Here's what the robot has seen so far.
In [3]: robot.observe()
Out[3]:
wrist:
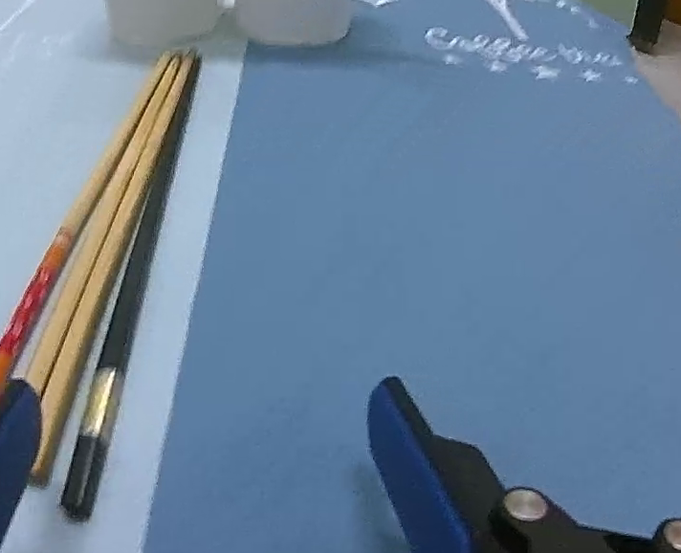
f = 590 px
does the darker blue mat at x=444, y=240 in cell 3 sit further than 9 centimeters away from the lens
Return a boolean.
True
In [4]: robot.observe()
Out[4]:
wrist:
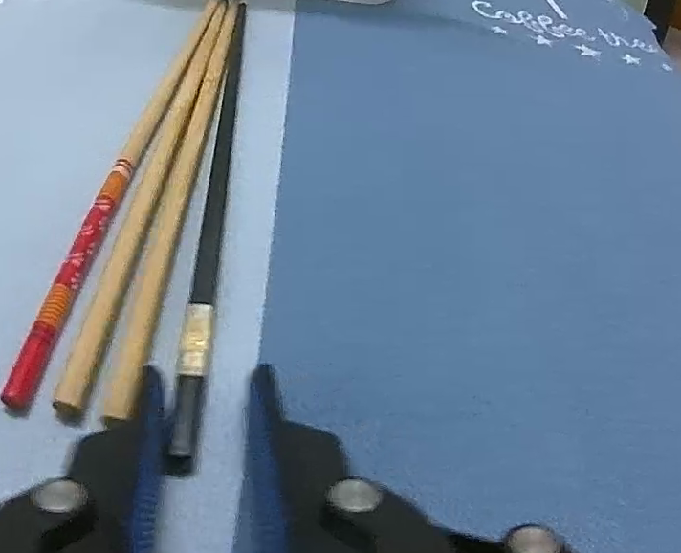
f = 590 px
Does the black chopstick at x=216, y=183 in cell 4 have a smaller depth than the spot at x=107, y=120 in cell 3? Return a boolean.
True
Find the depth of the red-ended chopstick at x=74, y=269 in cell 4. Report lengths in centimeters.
14.2 centimeters.
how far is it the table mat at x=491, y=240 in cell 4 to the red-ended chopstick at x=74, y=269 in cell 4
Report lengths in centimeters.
12.1 centimeters.
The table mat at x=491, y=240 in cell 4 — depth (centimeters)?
17.6 centimeters.
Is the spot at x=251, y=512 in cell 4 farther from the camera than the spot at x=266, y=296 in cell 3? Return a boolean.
False
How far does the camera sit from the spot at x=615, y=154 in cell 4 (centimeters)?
22.5 centimeters.
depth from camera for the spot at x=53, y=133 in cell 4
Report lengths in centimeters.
18.6 centimeters.
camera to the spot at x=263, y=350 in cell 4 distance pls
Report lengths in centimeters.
13.8 centimeters.
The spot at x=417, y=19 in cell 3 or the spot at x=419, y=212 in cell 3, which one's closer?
The spot at x=419, y=212 in cell 3.
